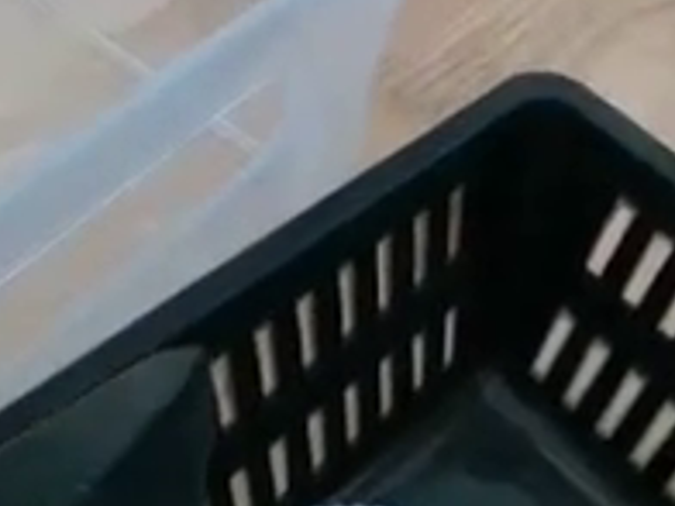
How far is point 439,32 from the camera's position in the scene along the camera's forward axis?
23.5cm

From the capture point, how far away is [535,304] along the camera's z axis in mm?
169

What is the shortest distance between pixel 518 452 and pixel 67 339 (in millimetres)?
74

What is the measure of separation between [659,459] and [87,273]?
0.318 feet

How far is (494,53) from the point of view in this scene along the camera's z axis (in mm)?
233

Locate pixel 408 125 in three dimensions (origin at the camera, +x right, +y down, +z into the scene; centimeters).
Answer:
(1.4, -2.5, 21.7)

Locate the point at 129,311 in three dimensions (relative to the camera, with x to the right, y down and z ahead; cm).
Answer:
(-3.4, 0.9, 18.4)

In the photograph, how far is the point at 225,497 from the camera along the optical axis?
146 mm

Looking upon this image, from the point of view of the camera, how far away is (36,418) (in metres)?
0.112

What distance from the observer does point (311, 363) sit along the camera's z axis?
14.5 cm

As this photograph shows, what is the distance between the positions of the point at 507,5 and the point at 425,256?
11.0 cm

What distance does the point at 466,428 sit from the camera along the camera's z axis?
177 mm

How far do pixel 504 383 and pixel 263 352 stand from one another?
55 mm

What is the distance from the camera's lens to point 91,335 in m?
0.181

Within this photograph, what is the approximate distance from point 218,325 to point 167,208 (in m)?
0.076

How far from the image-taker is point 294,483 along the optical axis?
0.519ft

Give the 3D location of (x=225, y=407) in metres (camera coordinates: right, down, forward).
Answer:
(-0.013, 0.019, 0.137)
